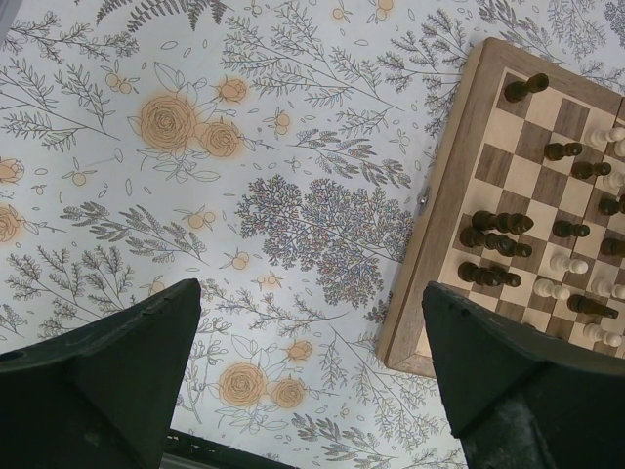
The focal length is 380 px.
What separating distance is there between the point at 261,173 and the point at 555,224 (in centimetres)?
26.3

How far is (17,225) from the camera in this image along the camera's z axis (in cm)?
27.5

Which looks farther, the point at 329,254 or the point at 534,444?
the point at 329,254

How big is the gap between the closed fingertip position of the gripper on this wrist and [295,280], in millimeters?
173

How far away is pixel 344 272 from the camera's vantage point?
0.329m

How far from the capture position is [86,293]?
290 millimetres

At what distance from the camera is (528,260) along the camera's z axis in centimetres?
33.6

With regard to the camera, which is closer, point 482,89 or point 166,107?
point 166,107

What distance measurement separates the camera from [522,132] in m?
0.323

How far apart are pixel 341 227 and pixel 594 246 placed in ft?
0.782

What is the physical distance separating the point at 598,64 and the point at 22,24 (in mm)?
486

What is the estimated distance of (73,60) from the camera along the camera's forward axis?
27.3 centimetres

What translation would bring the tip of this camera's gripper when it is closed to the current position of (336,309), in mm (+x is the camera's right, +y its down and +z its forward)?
(21, 42, 182)

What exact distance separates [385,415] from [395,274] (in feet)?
0.438

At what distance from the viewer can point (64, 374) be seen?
0.068 meters

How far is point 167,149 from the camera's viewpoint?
0.955ft

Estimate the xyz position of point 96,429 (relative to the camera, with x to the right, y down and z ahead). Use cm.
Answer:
(-4.6, 4.0, 7.9)

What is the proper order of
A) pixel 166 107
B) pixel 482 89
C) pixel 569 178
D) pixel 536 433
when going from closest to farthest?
pixel 536 433 < pixel 166 107 < pixel 482 89 < pixel 569 178

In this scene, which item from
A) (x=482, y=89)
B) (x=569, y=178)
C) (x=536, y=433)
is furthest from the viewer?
(x=569, y=178)

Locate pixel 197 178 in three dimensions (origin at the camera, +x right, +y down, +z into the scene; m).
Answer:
(-0.091, -0.047, 0.298)

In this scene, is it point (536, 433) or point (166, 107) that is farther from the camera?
point (166, 107)

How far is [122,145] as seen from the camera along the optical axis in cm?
28.4

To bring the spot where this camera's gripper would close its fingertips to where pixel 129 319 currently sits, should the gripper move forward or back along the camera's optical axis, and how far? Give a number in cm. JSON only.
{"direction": "back", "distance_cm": 5.0}

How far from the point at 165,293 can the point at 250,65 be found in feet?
0.760

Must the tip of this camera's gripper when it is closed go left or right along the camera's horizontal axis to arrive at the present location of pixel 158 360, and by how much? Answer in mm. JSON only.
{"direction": "left", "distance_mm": 43}

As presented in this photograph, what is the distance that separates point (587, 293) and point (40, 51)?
49.5cm

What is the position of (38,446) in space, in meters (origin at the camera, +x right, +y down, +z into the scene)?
(-0.048, 0.036, 0.065)
